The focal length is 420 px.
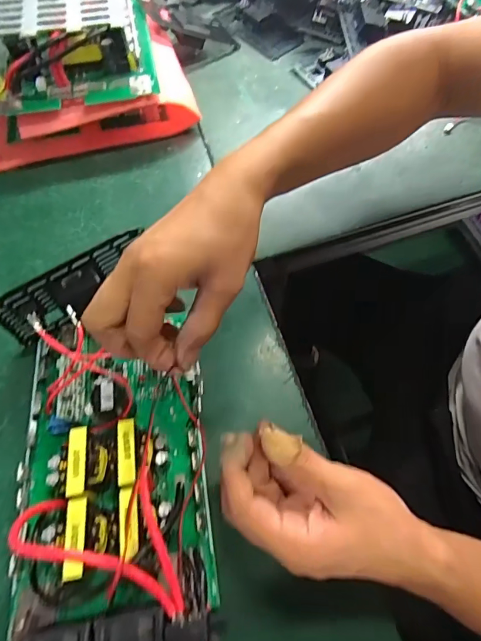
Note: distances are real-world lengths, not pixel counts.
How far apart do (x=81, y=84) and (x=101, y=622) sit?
463 millimetres

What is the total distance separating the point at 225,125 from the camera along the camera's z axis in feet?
1.57

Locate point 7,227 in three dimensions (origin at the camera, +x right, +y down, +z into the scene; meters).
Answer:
(-0.236, -0.099, 0.434)

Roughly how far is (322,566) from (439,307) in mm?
594

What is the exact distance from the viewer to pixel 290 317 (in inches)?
30.06

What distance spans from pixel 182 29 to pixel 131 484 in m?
0.51

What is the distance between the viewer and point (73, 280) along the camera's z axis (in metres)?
0.35

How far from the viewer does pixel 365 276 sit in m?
0.74

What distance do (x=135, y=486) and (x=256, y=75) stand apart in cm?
49.8

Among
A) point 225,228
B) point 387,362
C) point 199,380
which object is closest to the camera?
point 225,228

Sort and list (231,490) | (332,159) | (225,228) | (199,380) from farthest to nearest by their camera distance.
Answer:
(199,380)
(332,159)
(231,490)
(225,228)

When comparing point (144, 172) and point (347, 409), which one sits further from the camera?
point (347, 409)

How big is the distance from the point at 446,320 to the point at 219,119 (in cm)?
53.8

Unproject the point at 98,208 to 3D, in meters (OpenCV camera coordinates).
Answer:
(-0.150, -0.123, 0.444)

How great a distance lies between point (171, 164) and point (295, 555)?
1.264ft

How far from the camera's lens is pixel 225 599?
0.992ft

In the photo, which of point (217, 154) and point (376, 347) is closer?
point (217, 154)

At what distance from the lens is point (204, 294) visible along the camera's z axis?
0.832 ft

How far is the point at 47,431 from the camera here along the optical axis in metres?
0.35

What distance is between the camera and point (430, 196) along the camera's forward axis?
42.5cm

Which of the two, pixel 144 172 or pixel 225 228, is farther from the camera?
pixel 144 172

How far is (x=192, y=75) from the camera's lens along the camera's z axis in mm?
514

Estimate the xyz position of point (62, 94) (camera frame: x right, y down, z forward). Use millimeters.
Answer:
(-189, -244, 432)
